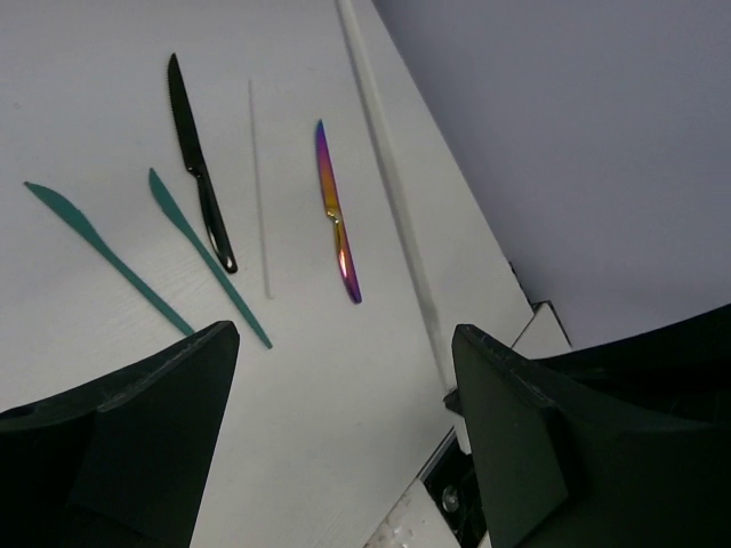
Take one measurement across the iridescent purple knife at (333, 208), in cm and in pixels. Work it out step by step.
Actual span ≈ 20.0 cm
Opposite edges: (316, 130), (354, 303)
Apparent span = √((354 − 316)² + (303 − 130)²) = 177 px
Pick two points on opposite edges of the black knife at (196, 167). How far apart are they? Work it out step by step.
Actual span ≈ 20.0 cm
Opposite edges: (167, 66), (227, 272)
Apparent span = √((227 − 167)² + (272 − 66)²) = 215 px
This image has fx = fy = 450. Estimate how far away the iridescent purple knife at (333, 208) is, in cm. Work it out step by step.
Distance = focal length × actual span / apparent span = 450 × 20.0 / 177 = 50.8 cm
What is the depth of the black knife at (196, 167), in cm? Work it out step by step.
Distance = focal length × actual span / apparent span = 450 × 20.0 / 215 = 41.9 cm
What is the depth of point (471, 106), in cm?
66.0
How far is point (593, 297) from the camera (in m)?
0.685
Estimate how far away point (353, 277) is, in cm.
48.9
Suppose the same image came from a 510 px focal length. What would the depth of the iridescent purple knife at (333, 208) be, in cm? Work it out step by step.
Distance = focal length × actual span / apparent span = 510 × 20.0 / 177 = 57.6 cm
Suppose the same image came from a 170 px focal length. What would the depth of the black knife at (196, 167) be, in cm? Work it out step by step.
Distance = focal length × actual span / apparent span = 170 × 20.0 / 215 = 15.8 cm
